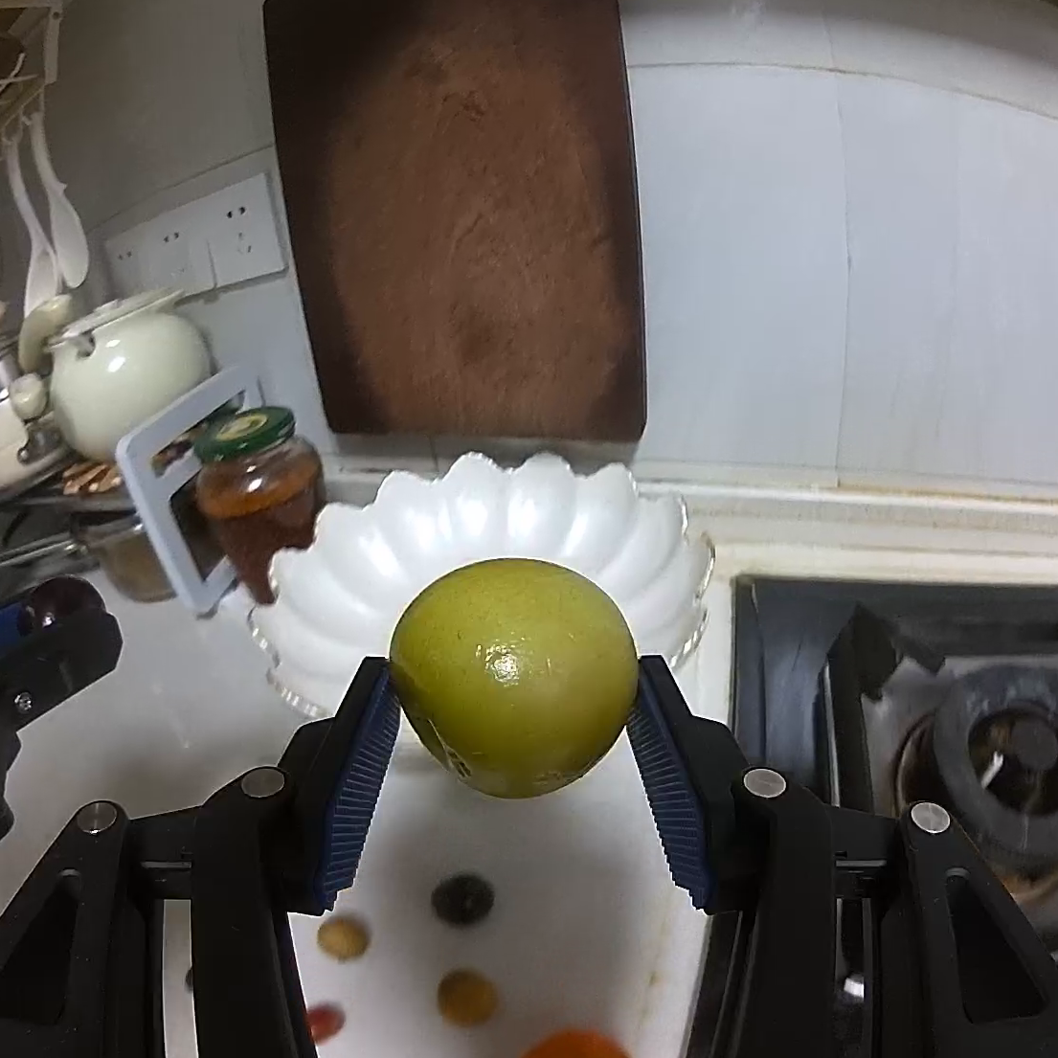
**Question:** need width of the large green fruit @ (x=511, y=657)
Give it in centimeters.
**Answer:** Approximately 4.3 centimeters.

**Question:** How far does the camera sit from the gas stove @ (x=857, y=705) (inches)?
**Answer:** Maybe 9.5 inches.

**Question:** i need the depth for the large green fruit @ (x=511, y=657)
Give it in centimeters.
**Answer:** I'd say 9.6 centimeters.

